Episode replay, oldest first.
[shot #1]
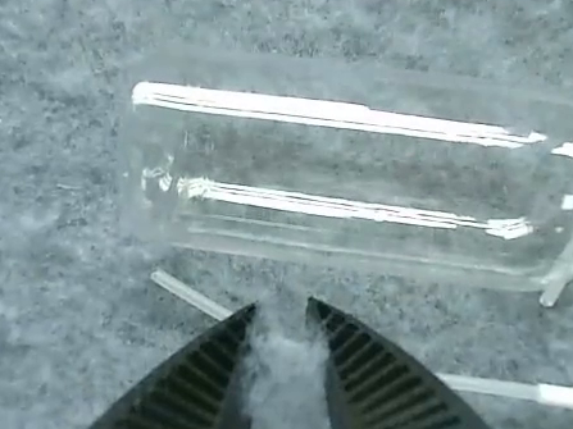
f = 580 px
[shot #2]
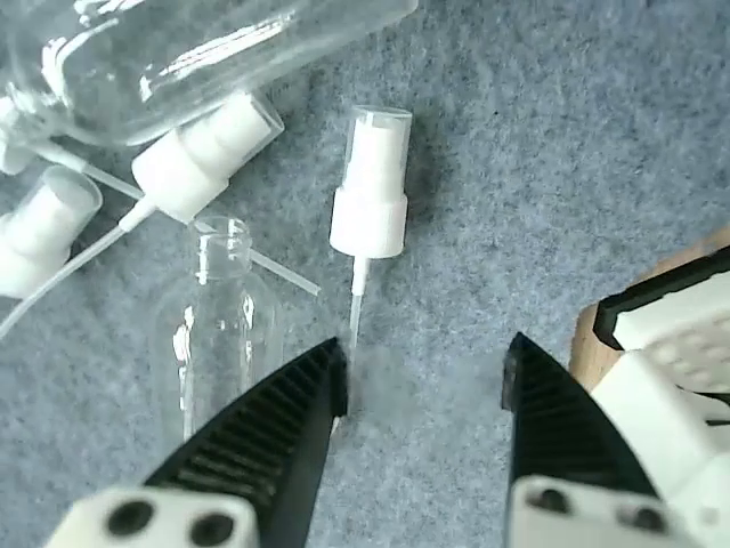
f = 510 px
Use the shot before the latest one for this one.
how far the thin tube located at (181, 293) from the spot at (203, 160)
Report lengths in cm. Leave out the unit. 3.3
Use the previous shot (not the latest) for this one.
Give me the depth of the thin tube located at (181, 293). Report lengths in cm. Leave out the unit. 14.1
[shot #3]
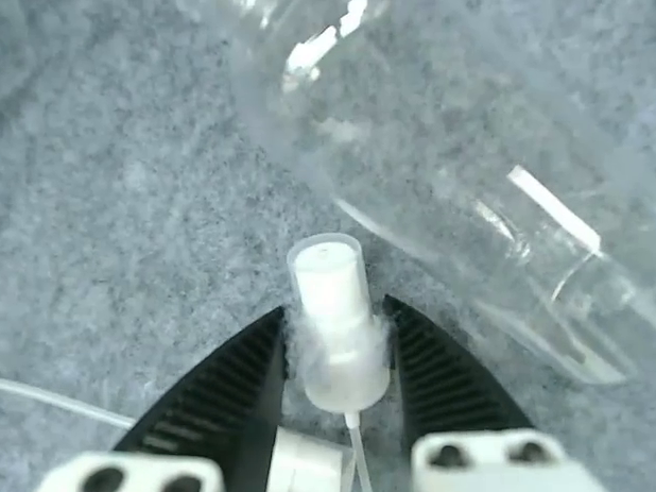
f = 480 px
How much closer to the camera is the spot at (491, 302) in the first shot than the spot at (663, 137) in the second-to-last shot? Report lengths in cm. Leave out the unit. 2.1
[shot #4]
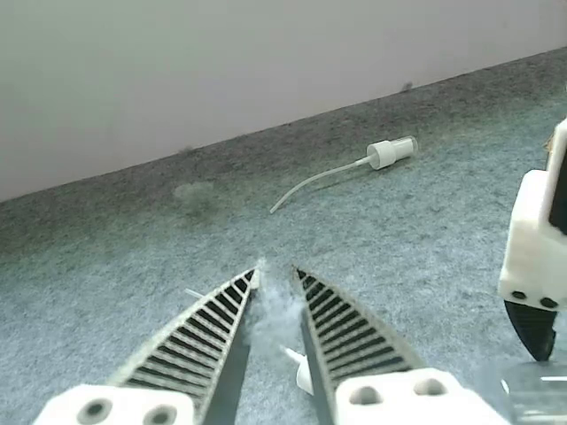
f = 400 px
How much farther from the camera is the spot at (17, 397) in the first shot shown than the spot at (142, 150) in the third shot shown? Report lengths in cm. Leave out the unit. 2.0
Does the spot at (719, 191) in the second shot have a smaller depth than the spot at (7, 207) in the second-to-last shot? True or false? False.
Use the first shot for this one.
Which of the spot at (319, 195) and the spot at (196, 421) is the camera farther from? spot at (319, 195)
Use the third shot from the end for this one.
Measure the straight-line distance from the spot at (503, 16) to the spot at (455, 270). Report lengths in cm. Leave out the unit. 7.8
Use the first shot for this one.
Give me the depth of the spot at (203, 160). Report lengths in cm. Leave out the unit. 14.1
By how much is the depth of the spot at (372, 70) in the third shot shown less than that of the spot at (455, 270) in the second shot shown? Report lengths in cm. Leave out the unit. 6.7
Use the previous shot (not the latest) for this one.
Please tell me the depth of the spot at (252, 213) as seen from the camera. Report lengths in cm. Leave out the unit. 12.4
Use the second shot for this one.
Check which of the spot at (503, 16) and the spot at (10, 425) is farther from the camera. spot at (10, 425)
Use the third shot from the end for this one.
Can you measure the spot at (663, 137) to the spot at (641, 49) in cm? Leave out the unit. 2.7
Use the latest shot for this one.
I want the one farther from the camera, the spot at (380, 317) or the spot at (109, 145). spot at (109, 145)
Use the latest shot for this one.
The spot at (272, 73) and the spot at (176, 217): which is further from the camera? spot at (272, 73)
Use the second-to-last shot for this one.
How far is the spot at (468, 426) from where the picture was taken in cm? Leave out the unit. 8.5
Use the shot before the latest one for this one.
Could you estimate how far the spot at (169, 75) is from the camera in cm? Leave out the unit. 11.3
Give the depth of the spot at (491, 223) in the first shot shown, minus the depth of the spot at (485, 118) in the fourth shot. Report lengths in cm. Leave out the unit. -25.7
